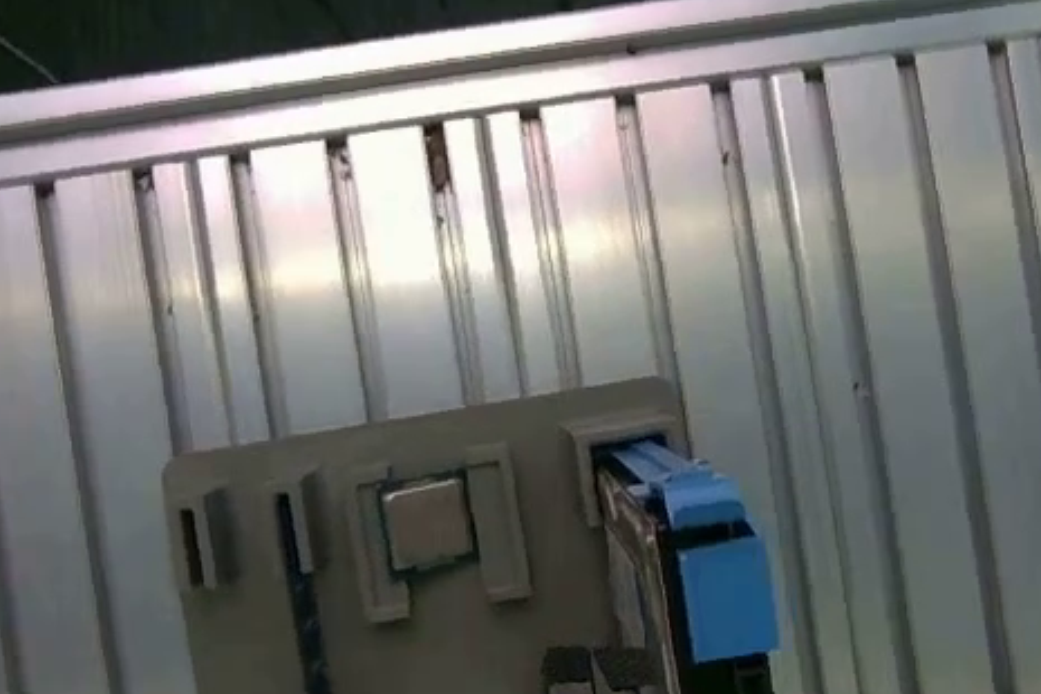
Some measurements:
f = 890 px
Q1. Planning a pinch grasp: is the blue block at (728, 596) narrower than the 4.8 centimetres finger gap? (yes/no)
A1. Yes

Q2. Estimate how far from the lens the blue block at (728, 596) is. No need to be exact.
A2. The depth is 0.20 metres.

